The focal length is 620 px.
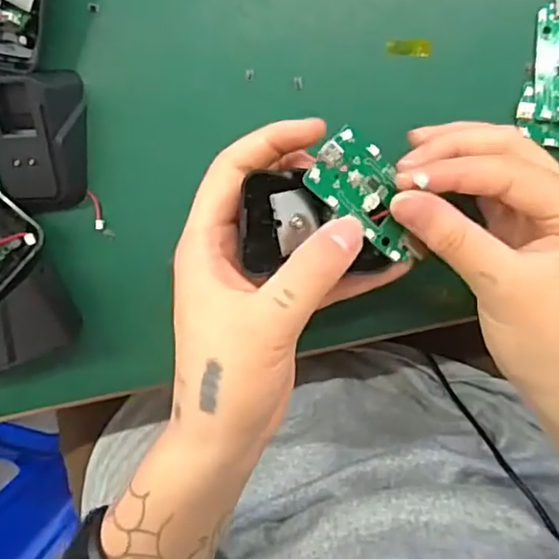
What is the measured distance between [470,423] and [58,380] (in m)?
0.26

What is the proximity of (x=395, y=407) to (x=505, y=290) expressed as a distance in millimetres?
197

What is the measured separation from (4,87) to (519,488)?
1.155ft

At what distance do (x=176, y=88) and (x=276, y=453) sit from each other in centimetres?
22.1

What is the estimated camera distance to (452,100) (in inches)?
12.39

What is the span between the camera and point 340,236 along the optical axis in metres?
0.24

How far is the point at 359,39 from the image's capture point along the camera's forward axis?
1.006 feet

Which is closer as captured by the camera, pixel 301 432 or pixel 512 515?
pixel 512 515

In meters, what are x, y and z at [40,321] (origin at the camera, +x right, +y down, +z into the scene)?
(-0.114, 0.018, 0.296)

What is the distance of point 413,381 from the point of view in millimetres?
435

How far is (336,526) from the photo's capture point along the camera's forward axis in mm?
340

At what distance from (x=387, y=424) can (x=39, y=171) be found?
26.9 centimetres

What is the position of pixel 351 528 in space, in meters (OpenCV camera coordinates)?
(0.038, 0.129, 0.341)

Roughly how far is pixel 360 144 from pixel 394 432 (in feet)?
0.76

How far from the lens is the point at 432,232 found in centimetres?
24.7

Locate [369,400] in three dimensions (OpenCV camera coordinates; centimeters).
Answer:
(6.1, 7.9, 42.8)

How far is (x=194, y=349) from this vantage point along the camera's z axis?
0.25 meters

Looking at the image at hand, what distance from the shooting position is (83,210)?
1.032 ft

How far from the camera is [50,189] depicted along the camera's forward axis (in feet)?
0.98
